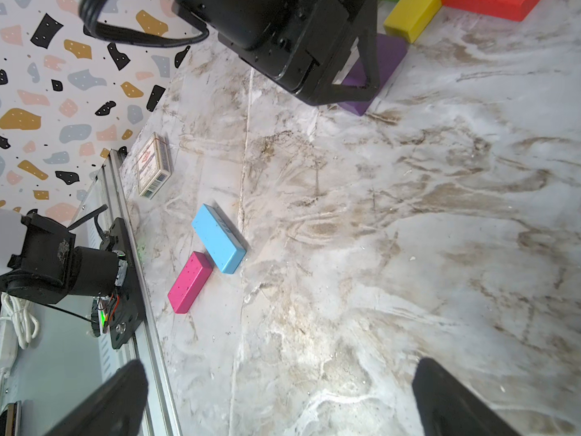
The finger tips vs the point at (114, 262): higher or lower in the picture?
lower
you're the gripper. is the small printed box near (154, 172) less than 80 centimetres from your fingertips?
yes
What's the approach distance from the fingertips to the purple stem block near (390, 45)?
19.5 centimetres
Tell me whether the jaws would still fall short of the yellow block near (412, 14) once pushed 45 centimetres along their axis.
no
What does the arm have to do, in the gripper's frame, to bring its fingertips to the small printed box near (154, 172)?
19.3 centimetres to the left, then 4.2 centimetres down, then 33.2 centimetres forward
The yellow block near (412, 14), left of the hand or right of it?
right
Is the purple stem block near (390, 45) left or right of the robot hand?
right
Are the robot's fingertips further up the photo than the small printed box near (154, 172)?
no
